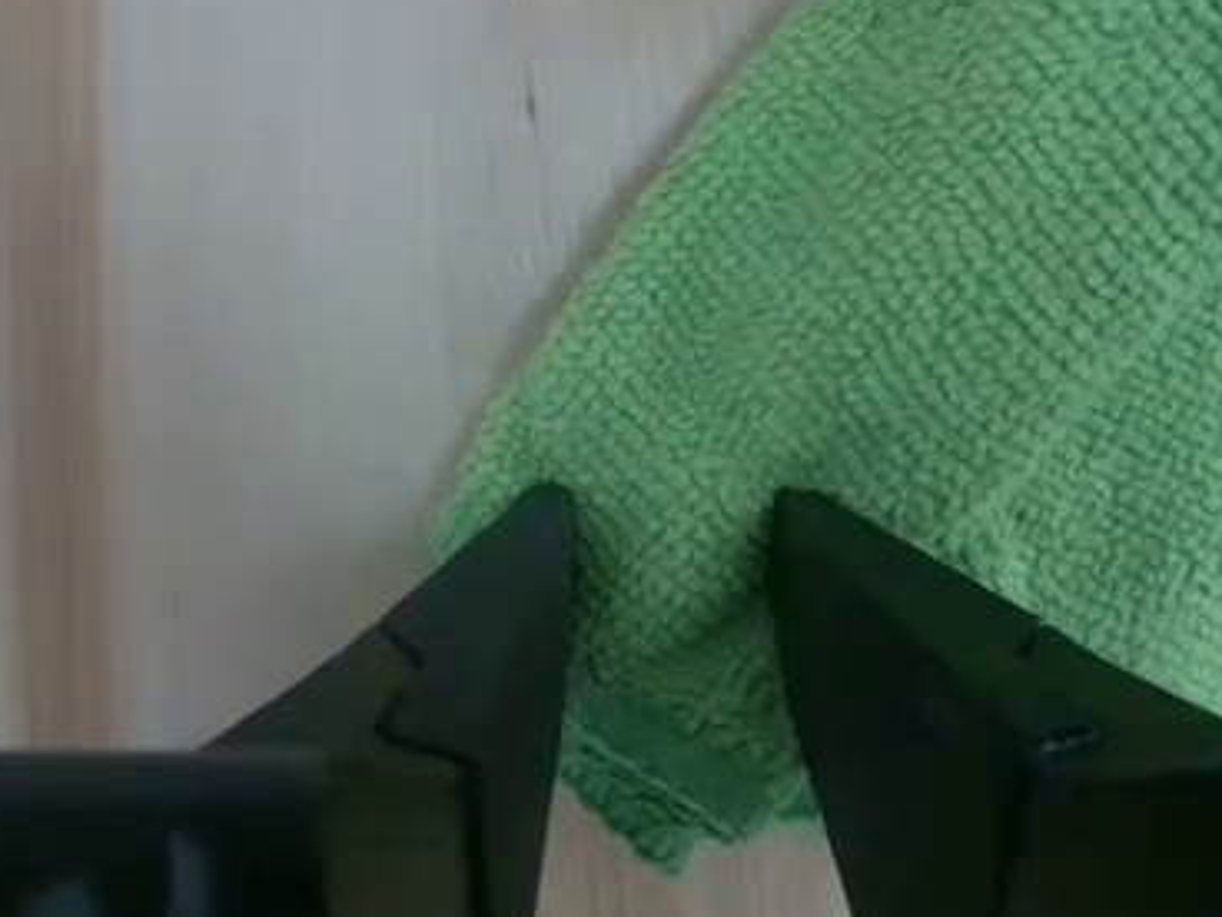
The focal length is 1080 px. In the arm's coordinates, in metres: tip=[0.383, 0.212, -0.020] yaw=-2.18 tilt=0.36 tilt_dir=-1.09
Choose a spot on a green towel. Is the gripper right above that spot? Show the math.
Green towel: pixel (1110, 270)
Where the gripper would land: (668, 526)
Offset right in the picture ≈ 0.043 m
Offset up in the picture ≈ 0.026 m
Picture right, in the arm's axes = (cos(yaw), sin(yaw)) = (cos(-2.18), sin(-2.18)) = (-0.572, -0.820)
Picture up, in the arm's axes = (-sin(yaw), cos(yaw)) = (0.820, -0.572)
Move = offset right × picture right + offset up × picture up = 0.043 × (-0.572, -0.820) + 0.026 × (0.820, -0.572) = (-0.003, -0.050) m
Goal = tip + move = (0.383, 0.212) + (-0.003, -0.050) = (0.380, 0.162) m
Distance to move = √((-0.003)² + (-0.050)²) = 0.050 m
Lined up (within 0.02 m)? 0.050 ≥ 0.02, so no
